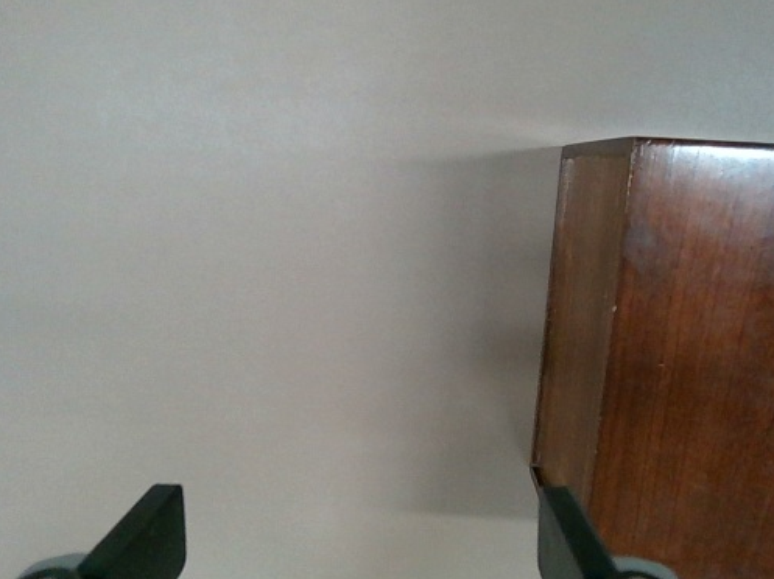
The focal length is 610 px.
Robot, is the box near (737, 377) under 730 mm from your finger tips? (yes/no) Answer: Yes.
